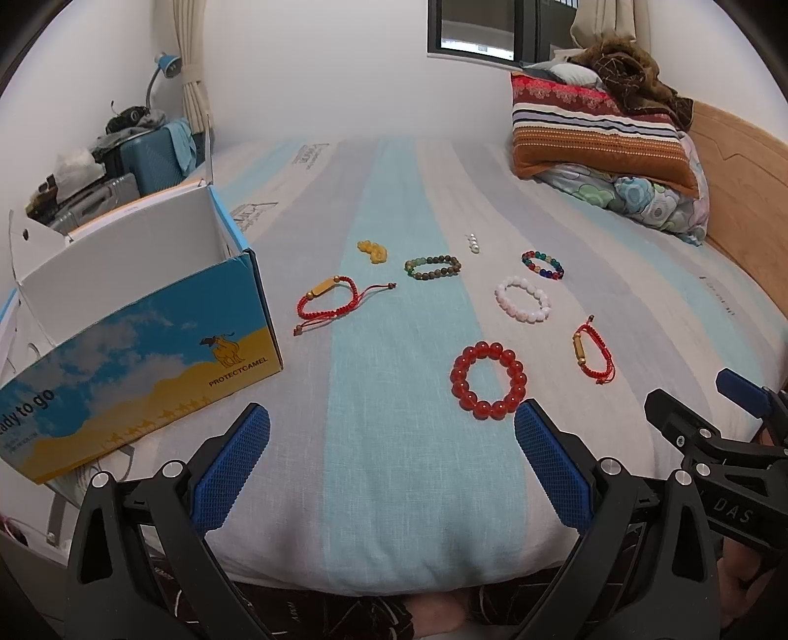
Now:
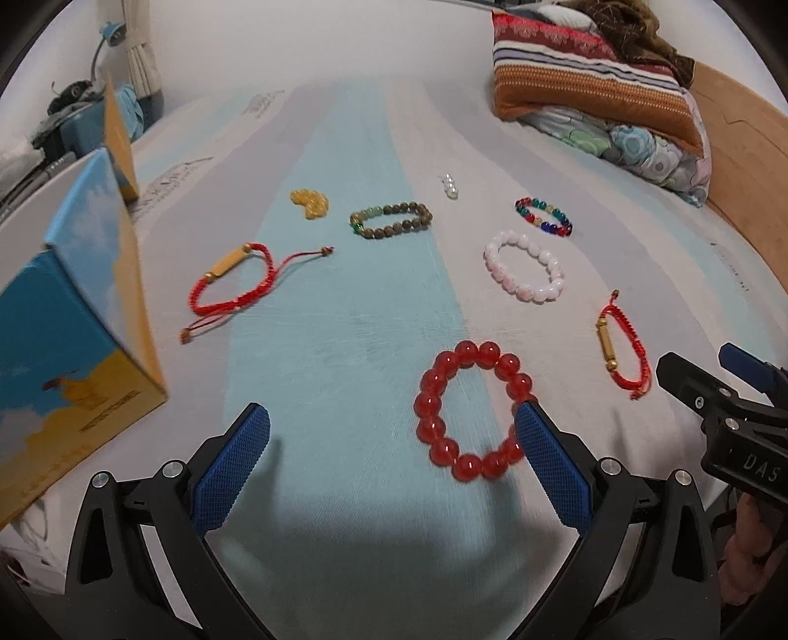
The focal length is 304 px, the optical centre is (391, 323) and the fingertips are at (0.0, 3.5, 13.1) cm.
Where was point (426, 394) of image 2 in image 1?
[457, 368]
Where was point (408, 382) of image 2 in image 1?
[446, 365]
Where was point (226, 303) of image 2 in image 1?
[327, 312]
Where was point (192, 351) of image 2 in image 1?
[301, 341]
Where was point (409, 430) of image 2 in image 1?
[447, 390]
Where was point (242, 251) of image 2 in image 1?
[332, 280]
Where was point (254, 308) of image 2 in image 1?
[346, 317]
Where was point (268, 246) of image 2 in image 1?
[352, 279]
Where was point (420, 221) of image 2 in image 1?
[453, 269]
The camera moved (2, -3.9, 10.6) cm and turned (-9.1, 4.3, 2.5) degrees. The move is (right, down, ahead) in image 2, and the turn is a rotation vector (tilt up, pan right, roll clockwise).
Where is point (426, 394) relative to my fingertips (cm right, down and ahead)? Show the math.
Match in image 1: (457, 368)
Lens distortion: small
With the camera's turn undone = (457, 368) rotated by (9.1, -4.3, -2.5) degrees = (434, 317)
Disparity in y = 317 - 394 = -77 px
Pixels from centre = 317 - 323 = -6 px
Depth = (focal length · move down - pixels from centre · move ahead) / disparity = (304 · (-3.9) - (-6) · 10.6) / (-77) = (-1185.6 - (-63.6)) / (-77) = -1122 / (-77) = 14.6 cm
Right of the camera = (x - centre x) · depth / focal length = (426 - 391) · 14.6 / 304 = 1.7 cm
Down from the camera = (y - centre y) · depth / focal length = (394 - 323) · 14.6 / 304 = 3.4 cm
Offset = (right, down, depth) - fingertips = (1.7, 3.4, 14.6) - (0.0, 3.5, 13.1) = (1.7, -0.1, 1.5) cm
Between the fingers? no
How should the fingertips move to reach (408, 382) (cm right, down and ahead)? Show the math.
Match in image 1: (446, 365)
Lens distortion: small
With the camera's turn undone = (446, 365) rotated by (9.1, -4.3, -2.5) degrees = (423, 314)
Disparity in y = 314 - 382 = -68 px
Pixels from centre = 314 - 323 = -9 px
Depth = (focal length · move down - pixels from centre · move ahead) / disparity = (304 · (-3.9) - (-9) · 10.6) / (-68) = (-1185.6 - (-95.4)) / (-68) = -1090.2 / (-68) = 16.0 cm
Right of the camera = (x - centre x) · depth / focal length = (408 - 391) · 16.0 / 304 = 0.9 cm
Down from the camera = (y - centre y) · depth / focal length = (382 - 323) · 16.0 / 304 = 3.1 cm
Offset = (right, down, depth) - fingertips = (0.9, 3.1, 16.0) - (0.0, 3.5, 13.1) = (0.9, -0.4, 2.9) cm
Between the fingers? no
